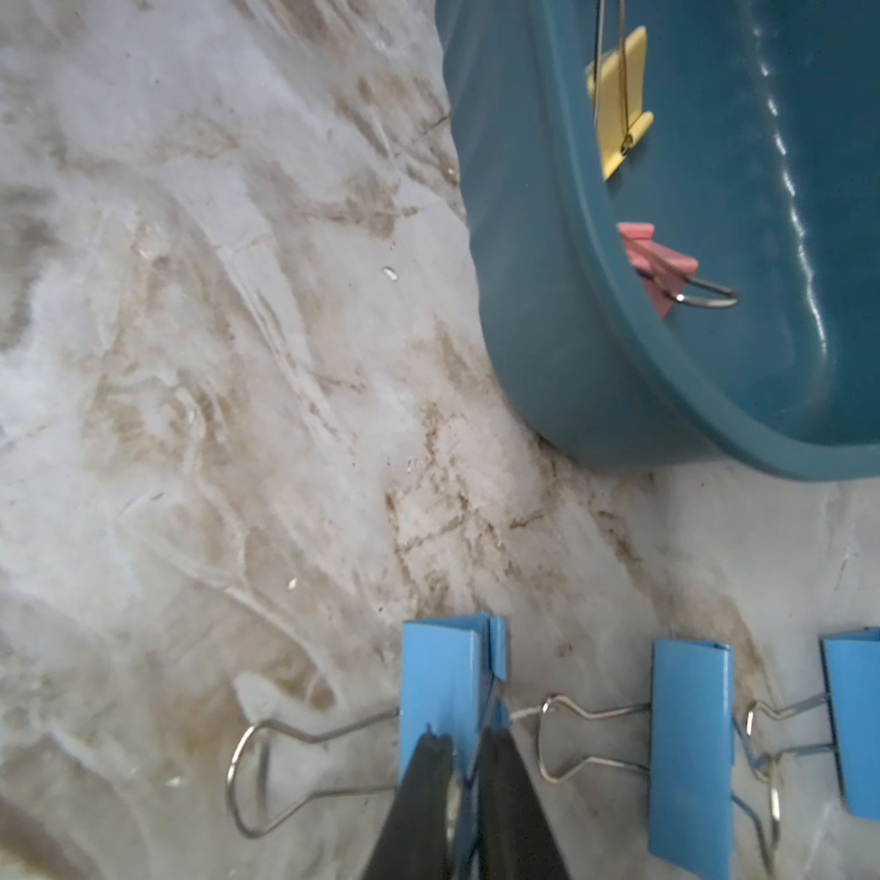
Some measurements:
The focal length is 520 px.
**To come at the yellow clip at x=625, y=121 from its side facing the gripper, should you approach it from its left or right, in the camera's view?**
Left

**Judged from the camera's view, is the sentence 'the yellow clip at x=625, y=121 is not on the gripper's left' true or false?**
True

**Would the centre of the photo get closer to the blue binder clip at x=878, y=698 if the blue binder clip at x=878, y=698 were nudged slightly rightward?**
No

**If one sentence says the blue binder clip at x=878, y=698 is not left of centre and another says the blue binder clip at x=878, y=698 is not right of centre, which sentence is correct, the second or the first?**
The first

**Viewing this photo on a small screen that starts at the top and scrolls down, which of the yellow clip at x=625, y=121 or the blue binder clip at x=878, y=698 comes into view last?**
The blue binder clip

